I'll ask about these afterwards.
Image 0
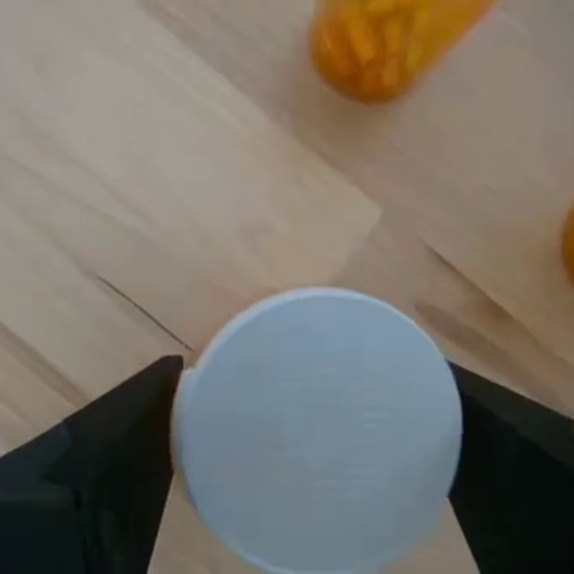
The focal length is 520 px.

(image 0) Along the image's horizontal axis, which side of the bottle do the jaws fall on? Left
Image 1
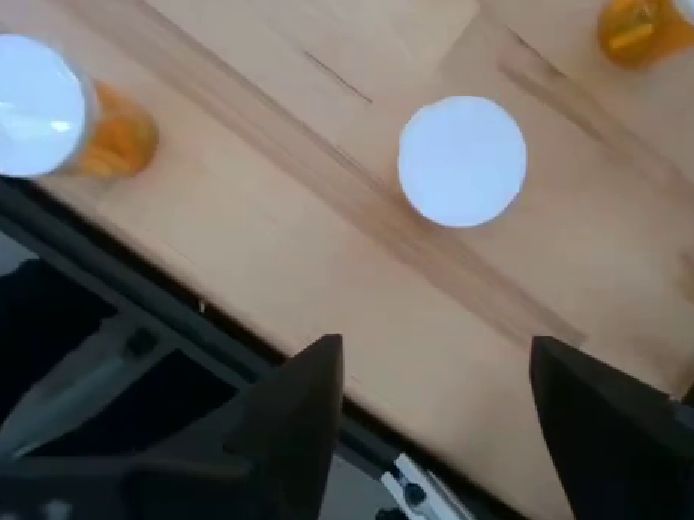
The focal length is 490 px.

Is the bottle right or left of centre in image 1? Right
